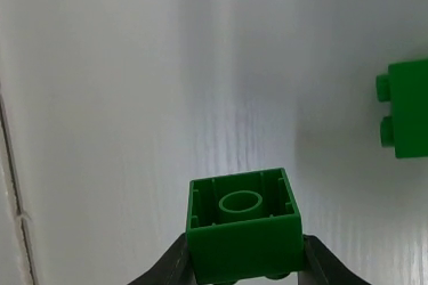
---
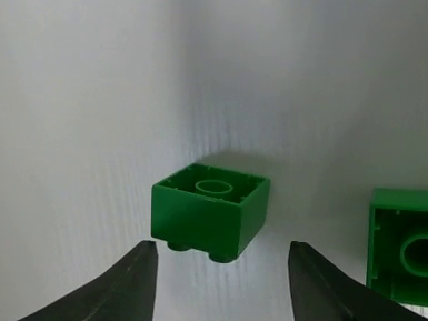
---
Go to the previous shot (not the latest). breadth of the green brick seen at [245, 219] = 0.032 m
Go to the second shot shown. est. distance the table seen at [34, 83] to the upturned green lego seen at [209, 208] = 0.104 m
